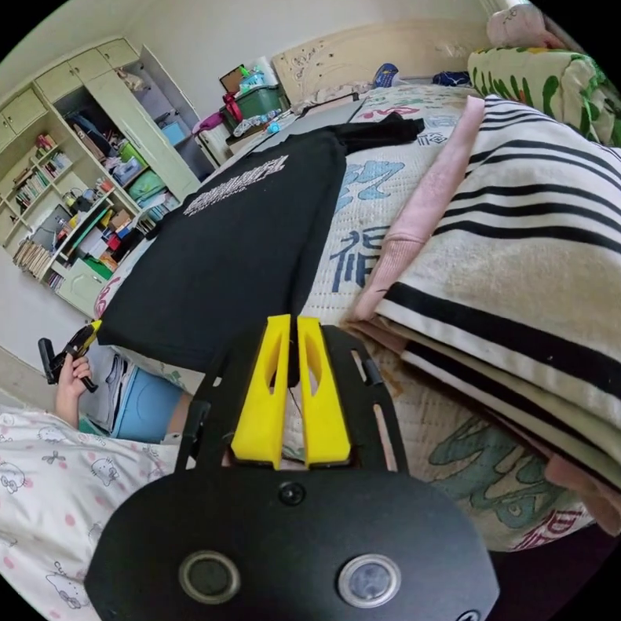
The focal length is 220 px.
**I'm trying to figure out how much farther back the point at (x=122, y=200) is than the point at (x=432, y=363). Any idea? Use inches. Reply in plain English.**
83.3 inches.

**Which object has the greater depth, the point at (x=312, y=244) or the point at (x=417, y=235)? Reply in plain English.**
The point at (x=312, y=244) sits farther back.

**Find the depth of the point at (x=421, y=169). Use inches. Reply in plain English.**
Estimated at 14.8 inches.

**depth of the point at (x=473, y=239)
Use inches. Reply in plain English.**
Around 6.5 inches.

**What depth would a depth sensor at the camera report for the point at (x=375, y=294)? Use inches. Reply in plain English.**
Close to 9.3 inches.

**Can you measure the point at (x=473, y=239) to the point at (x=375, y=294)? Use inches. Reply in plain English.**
approx 4.5 inches

